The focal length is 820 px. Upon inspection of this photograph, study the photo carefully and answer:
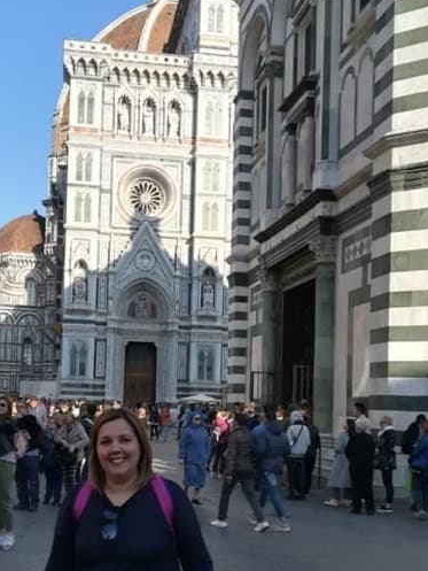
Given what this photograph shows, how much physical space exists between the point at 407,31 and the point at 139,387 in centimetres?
4426

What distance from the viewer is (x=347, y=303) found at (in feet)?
55.9

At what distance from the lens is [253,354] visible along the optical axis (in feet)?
78.3

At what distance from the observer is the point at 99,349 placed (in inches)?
2159

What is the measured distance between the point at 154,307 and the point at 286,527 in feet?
154

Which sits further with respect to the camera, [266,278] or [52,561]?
[266,278]

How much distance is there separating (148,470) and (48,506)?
1136 centimetres

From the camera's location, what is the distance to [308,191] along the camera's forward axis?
19.3 m

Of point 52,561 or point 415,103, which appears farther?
point 415,103

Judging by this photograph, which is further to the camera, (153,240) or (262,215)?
(153,240)

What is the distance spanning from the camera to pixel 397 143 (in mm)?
14455

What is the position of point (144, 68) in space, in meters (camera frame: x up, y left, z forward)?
(14.87, 4.86, 58.05)

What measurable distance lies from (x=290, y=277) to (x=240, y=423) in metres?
10.5

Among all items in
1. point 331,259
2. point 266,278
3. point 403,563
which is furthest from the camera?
point 266,278

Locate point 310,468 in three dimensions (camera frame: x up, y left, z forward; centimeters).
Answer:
(-328, -174, 1453)

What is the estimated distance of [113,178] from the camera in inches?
2256

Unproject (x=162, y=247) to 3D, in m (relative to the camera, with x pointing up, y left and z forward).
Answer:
(2.59, 3.60, 57.31)

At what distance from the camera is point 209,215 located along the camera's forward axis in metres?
58.3

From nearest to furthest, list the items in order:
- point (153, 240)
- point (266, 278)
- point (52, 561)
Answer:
point (52, 561) → point (266, 278) → point (153, 240)

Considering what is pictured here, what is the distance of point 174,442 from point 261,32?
19.2 m

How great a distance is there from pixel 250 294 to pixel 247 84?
21.6 ft

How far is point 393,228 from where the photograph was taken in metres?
14.3

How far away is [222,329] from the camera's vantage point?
5773 cm
